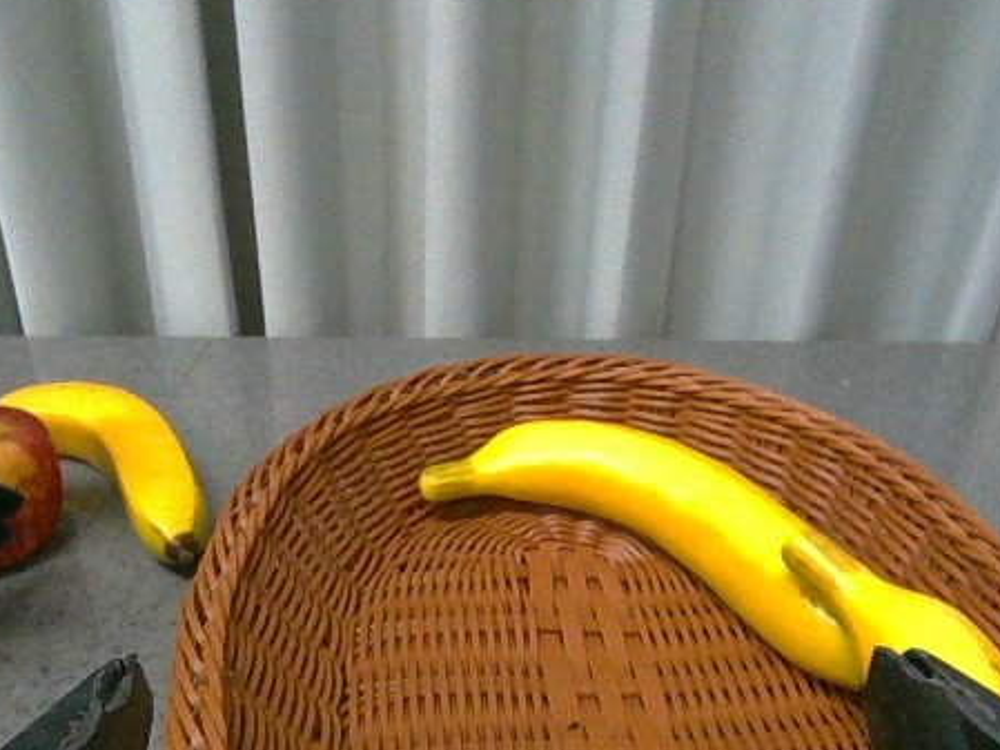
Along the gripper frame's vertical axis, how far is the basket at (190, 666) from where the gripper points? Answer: It's 95 millimeters down.
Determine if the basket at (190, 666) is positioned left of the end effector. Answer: yep
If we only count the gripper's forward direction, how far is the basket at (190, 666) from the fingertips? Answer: About 106 millimeters along the axis.
